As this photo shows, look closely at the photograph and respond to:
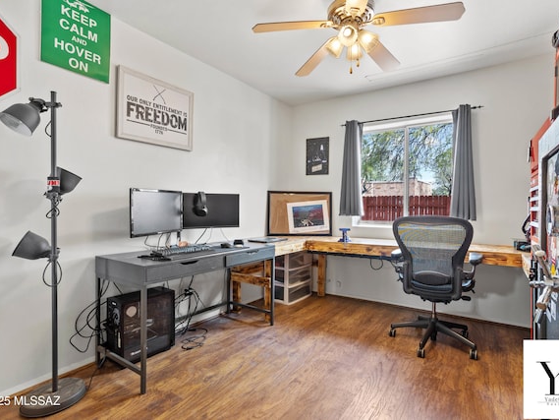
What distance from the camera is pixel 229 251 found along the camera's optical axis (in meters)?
2.65

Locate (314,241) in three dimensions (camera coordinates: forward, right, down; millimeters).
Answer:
(3702, 424, 374)

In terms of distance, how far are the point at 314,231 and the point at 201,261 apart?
2016 millimetres

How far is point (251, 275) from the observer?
3.34m

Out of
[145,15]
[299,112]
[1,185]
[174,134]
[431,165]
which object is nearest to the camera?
[1,185]

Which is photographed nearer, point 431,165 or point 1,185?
point 1,185

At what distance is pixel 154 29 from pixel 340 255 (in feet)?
9.40

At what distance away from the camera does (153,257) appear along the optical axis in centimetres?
227

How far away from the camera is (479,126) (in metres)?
3.26

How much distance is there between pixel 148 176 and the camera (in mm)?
2729

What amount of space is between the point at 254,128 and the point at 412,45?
1936mm

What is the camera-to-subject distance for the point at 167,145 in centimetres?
285

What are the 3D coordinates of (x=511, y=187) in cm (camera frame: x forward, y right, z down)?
(309, 235, -23)

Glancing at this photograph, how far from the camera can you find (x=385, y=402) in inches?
73.1

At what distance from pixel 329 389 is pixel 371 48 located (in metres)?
2.31

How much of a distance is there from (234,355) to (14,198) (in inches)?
72.1

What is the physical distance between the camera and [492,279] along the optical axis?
317cm

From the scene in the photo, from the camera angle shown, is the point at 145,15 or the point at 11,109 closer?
the point at 11,109

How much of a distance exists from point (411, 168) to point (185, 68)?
2.76m

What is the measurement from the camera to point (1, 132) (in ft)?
6.34

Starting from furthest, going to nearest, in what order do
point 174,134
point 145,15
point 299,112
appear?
1. point 299,112
2. point 174,134
3. point 145,15

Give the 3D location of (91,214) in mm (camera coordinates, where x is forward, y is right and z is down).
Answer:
(2338, -1374, 36)
